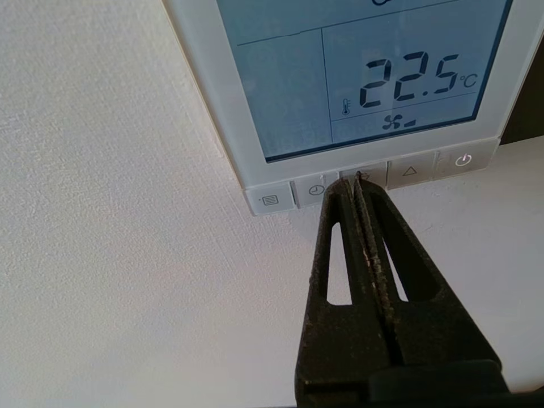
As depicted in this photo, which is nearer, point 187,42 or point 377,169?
point 187,42

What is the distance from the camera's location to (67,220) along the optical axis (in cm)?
15.9

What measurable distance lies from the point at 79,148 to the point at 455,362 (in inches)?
5.13

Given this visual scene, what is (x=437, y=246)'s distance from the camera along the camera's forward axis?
0.20 metres

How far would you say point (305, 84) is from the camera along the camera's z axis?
3.44 inches

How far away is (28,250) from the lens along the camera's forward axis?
172 millimetres

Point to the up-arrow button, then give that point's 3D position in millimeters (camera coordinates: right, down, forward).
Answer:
(410, 171), at (45, -11, 115)

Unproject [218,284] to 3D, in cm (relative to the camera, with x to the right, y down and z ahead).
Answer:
(-3.0, 4.7, 21.4)

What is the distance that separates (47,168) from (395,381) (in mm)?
134

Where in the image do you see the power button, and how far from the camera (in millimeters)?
(463, 160), 113 millimeters

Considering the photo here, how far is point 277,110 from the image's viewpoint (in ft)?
0.30

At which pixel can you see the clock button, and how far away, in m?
(316, 190), 0.118 m

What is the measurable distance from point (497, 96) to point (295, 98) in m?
0.06

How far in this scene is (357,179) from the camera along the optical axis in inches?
4.50

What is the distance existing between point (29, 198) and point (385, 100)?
136 mm

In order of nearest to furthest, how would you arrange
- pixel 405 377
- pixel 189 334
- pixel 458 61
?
pixel 405 377 < pixel 458 61 < pixel 189 334

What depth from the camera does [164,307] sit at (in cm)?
22.8

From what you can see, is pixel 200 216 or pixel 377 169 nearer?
pixel 377 169

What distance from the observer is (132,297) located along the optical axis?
0.21 metres

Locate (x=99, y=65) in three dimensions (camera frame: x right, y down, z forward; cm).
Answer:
(-5.0, -4.0, 11.1)
